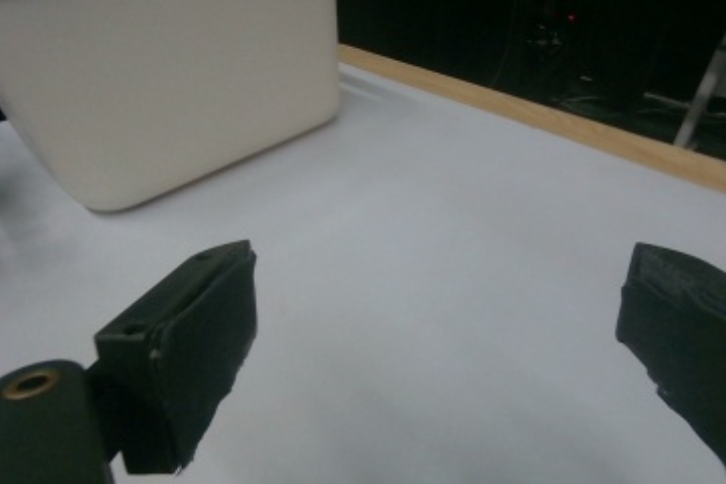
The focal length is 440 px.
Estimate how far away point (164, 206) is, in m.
0.330
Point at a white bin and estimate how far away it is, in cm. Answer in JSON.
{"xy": [152, 87], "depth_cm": 28.5}
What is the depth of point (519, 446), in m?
0.196
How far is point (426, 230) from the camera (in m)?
0.307
